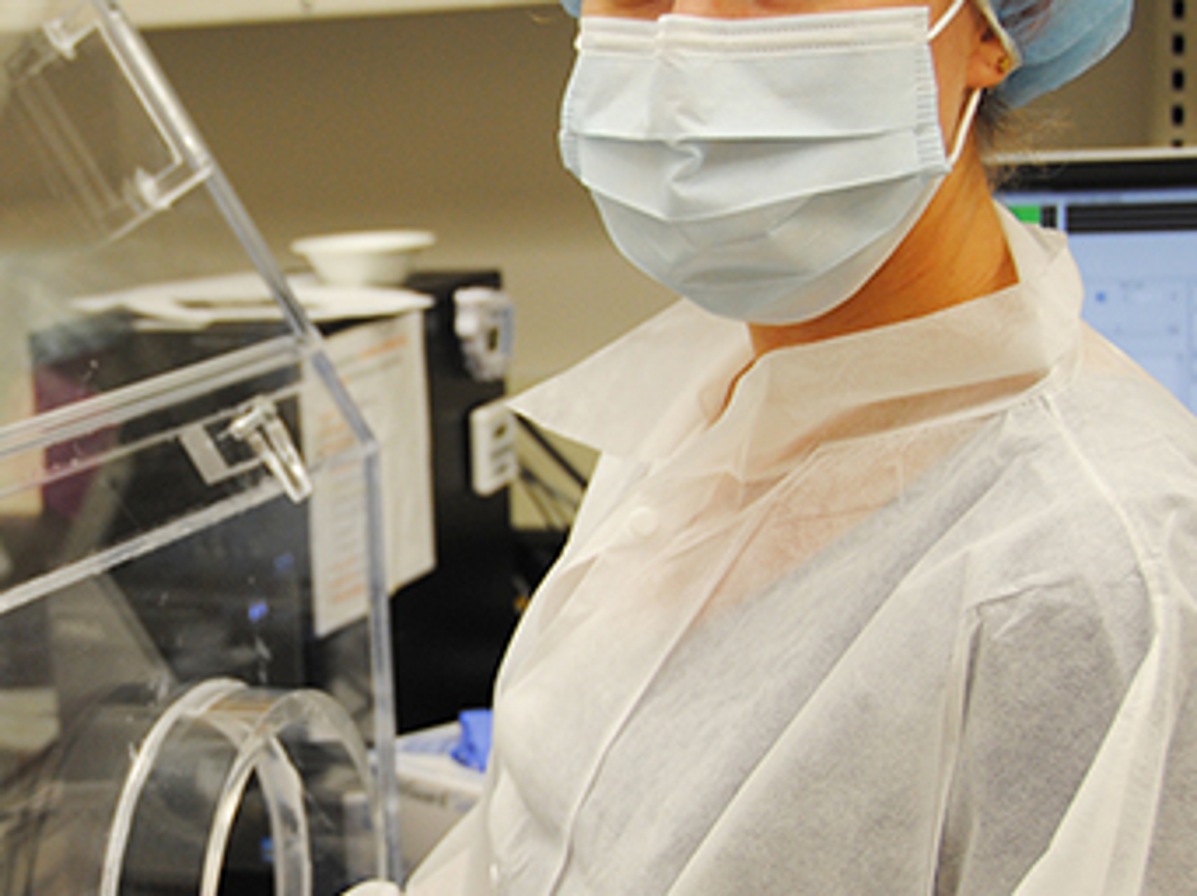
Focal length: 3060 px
### Can you measure the white face mask at pixel x=761, y=152 to the spot at x=1041, y=600? Measure in mm.
I'd say 221 mm.

### Not the pixel distance, the real one: how far is the mask ear loop at pixel x=974, y=92 from the spot at x=883, y=757? Measure in mm.
Looks like 293 mm.

### Estimate the real-world distance between the spot at x=978, y=817 and the spot at x=904, y=638. Measure in mm.
I'd say 75 mm.

### Is it more than 800 mm from the camera to the white face mask at pixel x=761, y=152?
Yep.

### Tell me how far into the scene the mask ear loop at pixel x=974, y=92 sits, measured from the camera. Measure in mm.
It's about 1270 mm away.

### distance from camera to the spot at x=883, y=757? Measure in mm.
About 1168 mm.

